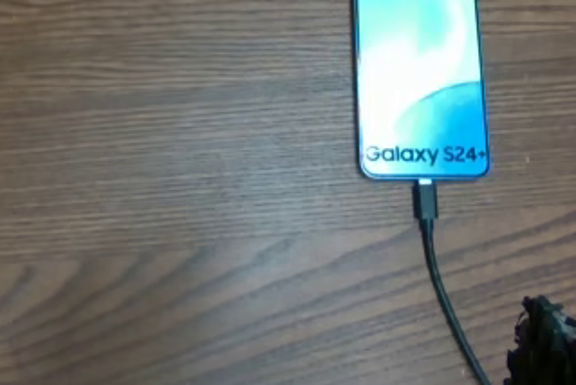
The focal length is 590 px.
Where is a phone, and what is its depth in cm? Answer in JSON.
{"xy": [421, 118], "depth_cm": 33.9}
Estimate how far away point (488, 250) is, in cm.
33.4
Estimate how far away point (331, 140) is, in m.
0.34
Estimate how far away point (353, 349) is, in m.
0.32
